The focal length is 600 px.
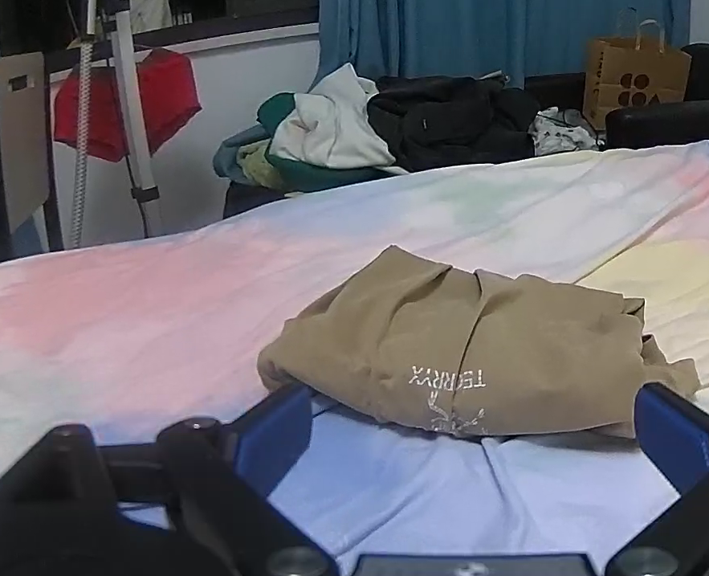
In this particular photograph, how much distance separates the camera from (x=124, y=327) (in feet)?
1.80

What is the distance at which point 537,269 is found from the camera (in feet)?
1.82

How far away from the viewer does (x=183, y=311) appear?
0.57 m

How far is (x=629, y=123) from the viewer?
1155mm

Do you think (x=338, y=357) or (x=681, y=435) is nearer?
(x=681, y=435)

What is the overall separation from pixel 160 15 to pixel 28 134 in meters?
1.15

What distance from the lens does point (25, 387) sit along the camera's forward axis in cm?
46.5

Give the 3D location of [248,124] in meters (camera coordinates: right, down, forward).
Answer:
(-0.336, -0.489, 1.764)

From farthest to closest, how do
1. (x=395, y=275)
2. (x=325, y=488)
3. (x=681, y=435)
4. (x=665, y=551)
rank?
(x=395, y=275), (x=325, y=488), (x=681, y=435), (x=665, y=551)

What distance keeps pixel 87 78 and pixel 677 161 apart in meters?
1.17

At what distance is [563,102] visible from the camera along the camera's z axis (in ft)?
5.82

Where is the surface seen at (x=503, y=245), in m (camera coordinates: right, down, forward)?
(0.156, -0.045, 0.611)

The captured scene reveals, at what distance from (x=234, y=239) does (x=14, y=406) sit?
0.33 m

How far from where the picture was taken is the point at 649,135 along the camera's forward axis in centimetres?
115.1

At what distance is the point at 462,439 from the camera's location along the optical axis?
0.36 metres

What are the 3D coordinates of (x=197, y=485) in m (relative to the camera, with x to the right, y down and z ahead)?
(-0.023, 0.027, 0.079)

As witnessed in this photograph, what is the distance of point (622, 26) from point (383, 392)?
1.89 m

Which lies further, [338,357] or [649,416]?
[338,357]

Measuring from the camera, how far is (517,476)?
1.032 ft

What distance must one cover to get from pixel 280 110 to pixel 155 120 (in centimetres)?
34.8

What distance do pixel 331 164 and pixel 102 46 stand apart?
1.938ft

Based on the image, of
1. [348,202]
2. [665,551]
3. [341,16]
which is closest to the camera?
[665,551]
